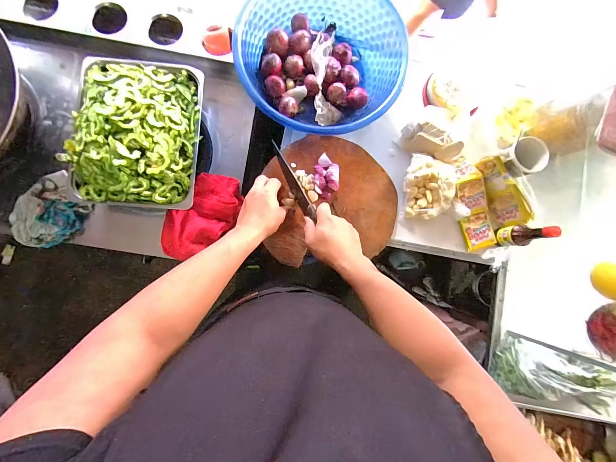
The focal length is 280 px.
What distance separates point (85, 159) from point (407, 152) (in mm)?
682

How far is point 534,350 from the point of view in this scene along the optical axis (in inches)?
25.59

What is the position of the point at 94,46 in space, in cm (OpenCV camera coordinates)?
(-50.7, -43.9, 67.1)

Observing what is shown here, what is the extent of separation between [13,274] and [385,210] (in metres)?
1.976

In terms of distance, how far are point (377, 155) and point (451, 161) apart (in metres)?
0.176

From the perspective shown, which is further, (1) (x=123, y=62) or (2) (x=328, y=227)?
(1) (x=123, y=62)

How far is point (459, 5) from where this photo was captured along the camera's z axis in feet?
4.260

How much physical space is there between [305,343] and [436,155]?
544mm

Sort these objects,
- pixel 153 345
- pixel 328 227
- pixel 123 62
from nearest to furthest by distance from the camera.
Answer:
pixel 153 345, pixel 328 227, pixel 123 62

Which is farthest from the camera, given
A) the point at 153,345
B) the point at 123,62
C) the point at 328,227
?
the point at 123,62

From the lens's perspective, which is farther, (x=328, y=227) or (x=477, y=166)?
(x=477, y=166)

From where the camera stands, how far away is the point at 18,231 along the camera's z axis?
622 mm

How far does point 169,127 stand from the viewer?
1.864 feet

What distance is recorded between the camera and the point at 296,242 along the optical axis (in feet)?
2.117

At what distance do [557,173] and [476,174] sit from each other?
234 mm

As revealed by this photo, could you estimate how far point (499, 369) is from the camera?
0.643 m

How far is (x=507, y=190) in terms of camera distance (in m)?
0.643

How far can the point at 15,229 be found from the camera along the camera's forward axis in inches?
24.46

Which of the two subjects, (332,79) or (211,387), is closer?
(211,387)

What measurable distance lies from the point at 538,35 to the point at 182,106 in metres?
1.927

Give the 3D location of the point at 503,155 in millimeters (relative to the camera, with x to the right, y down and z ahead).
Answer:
(437, -169, 632)

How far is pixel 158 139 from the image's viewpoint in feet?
1.827

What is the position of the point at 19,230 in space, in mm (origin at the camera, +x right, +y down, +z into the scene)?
(-636, 0, 621)
